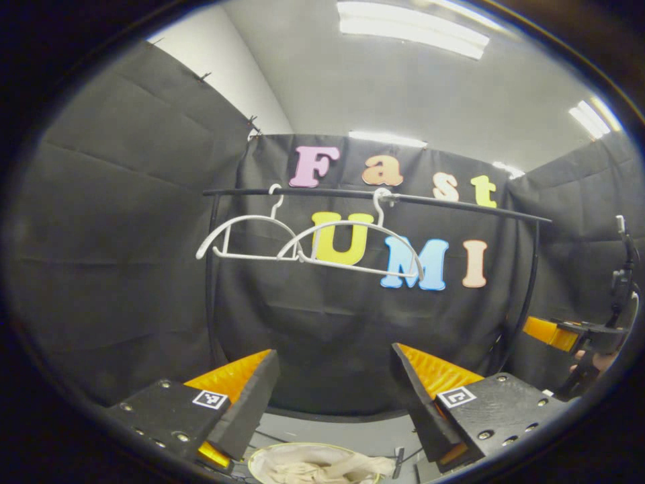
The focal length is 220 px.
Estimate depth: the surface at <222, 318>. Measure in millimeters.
763 mm

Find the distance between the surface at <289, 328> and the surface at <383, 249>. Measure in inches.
20.1 in

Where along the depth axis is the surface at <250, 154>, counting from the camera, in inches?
34.6 in

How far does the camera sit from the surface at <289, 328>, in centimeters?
78.4 cm

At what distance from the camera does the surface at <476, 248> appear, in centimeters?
72.8 cm

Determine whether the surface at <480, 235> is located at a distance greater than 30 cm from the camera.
yes

